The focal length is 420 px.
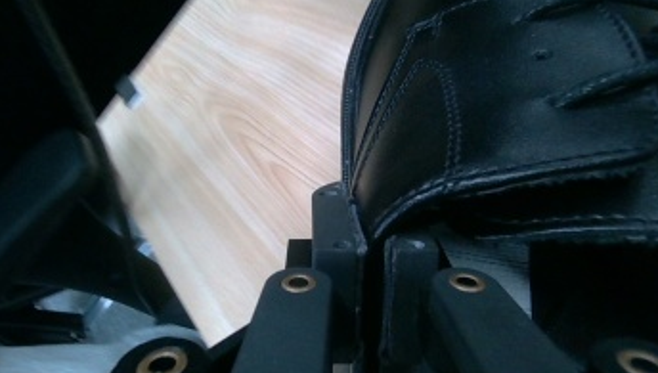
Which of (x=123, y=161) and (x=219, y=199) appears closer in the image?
(x=219, y=199)

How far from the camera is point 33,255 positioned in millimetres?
355

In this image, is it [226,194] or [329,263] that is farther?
[226,194]

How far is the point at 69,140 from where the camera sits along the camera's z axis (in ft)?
1.206

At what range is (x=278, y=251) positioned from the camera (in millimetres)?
289

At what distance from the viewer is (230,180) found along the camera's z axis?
1.107 feet

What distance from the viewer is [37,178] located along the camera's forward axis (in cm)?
36.0

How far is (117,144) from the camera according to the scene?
443 mm

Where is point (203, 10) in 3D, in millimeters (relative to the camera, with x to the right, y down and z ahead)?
(-136, -191, 451)

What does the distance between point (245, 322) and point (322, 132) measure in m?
0.145

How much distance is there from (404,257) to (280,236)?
0.718ft

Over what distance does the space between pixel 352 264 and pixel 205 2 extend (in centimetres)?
45.2

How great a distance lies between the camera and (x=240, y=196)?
32.6cm

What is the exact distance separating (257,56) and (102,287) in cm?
31.8

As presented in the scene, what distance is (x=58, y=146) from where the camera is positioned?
37.0cm

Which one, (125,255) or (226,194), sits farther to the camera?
(125,255)

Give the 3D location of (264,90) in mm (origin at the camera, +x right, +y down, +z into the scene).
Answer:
(-55, -81, 355)

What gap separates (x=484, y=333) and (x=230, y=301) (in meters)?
0.259

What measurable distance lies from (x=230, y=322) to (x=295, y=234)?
0.255ft

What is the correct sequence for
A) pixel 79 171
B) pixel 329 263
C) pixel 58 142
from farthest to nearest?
pixel 58 142
pixel 79 171
pixel 329 263

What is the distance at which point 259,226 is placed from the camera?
0.306 meters

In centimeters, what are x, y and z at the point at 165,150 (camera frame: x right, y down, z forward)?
(-15.7, -3.5, 39.7)

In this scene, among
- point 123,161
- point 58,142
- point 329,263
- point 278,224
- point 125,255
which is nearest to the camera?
point 329,263
